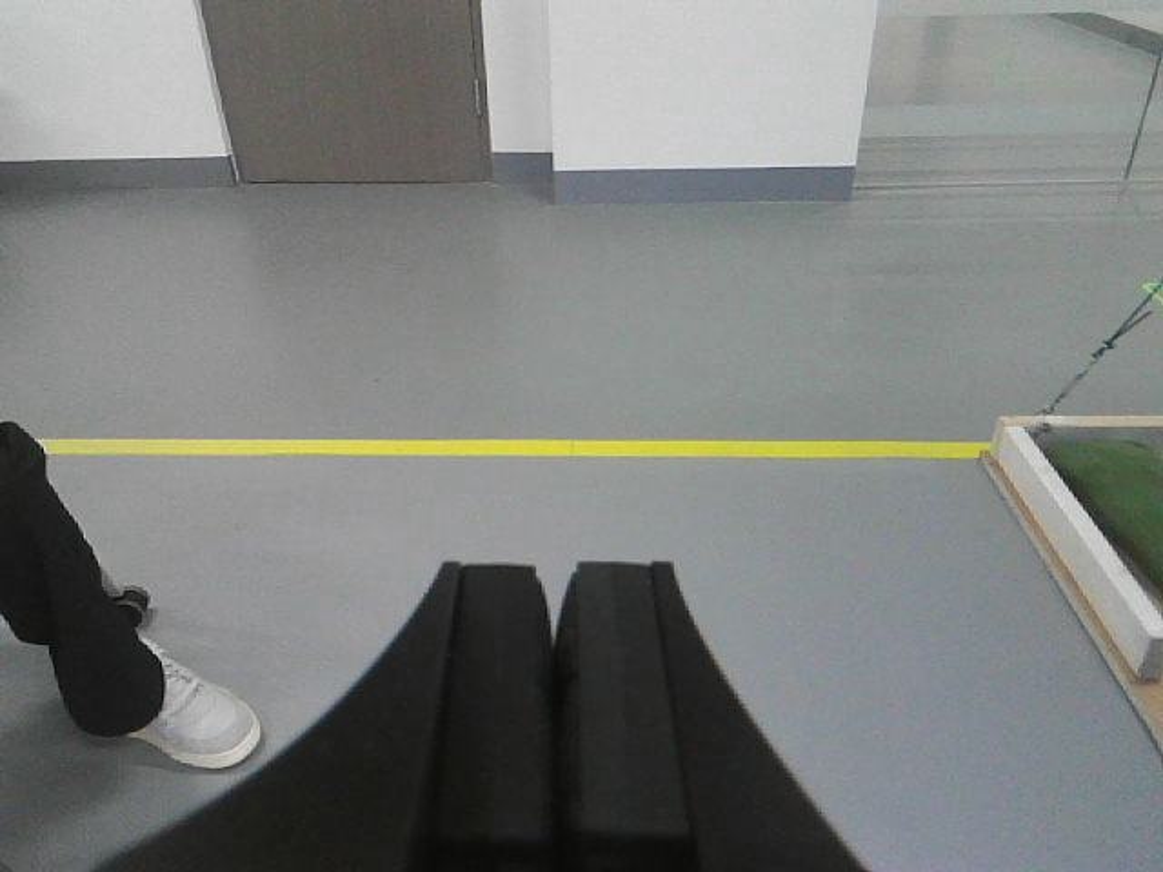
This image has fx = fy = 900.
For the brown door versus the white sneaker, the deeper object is the brown door.
